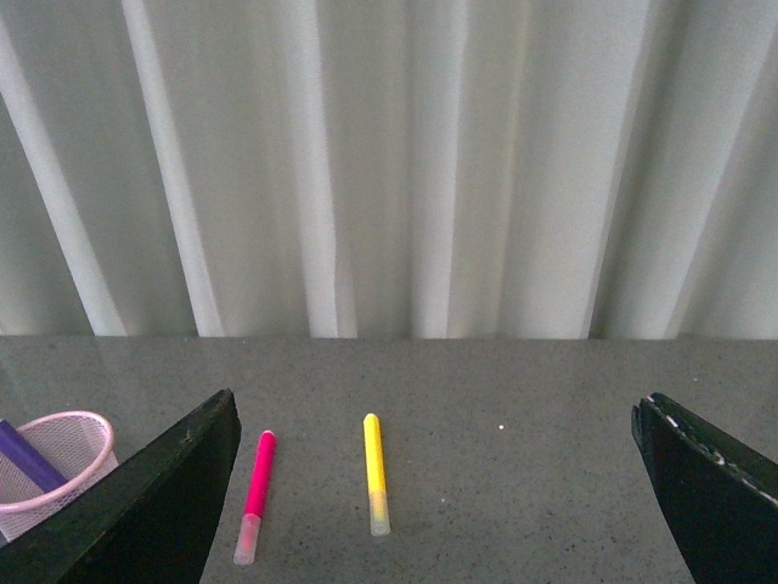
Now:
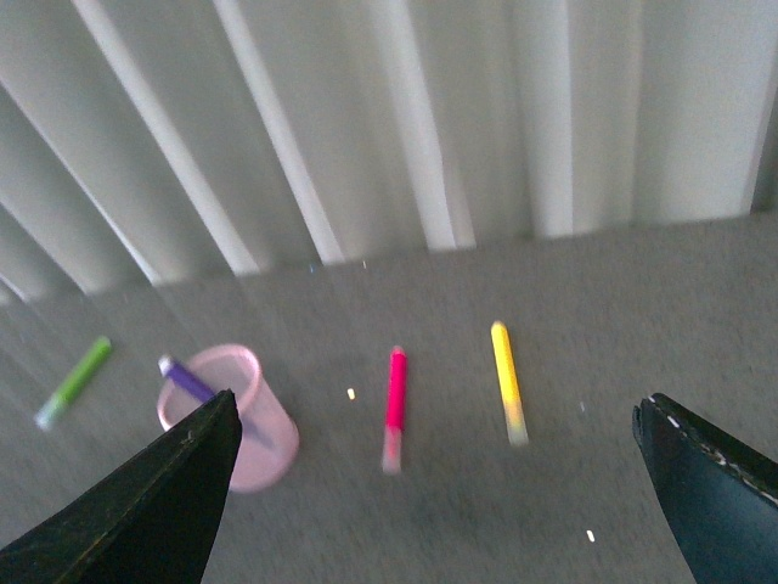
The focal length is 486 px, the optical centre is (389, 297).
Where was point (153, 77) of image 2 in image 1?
[51, 120]
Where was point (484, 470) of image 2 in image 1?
[343, 563]
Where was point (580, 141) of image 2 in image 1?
[458, 256]
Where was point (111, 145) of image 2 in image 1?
out of view
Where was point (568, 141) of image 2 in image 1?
[448, 254]
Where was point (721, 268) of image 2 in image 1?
[565, 381]
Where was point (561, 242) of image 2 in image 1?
[435, 343]
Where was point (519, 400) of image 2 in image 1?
[385, 491]
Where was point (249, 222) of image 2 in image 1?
[126, 282]
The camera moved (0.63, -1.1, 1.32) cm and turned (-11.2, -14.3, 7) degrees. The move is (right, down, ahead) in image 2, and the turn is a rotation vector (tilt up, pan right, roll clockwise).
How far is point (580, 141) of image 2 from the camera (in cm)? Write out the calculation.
In image 1: (458, 256)
Lens distortion: small
Without the rotation = (458, 256) rotated by (11.2, 14.3, -7) degrees = (582, 133)
Disparity in y = 133 − 141 = -8 px, too small to triangulate
Estimated depth ≈ 51.5 cm
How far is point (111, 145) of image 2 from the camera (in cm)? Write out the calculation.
In image 1: out of view, so can't triangulate
Estimated depth ≈ 61.5 cm
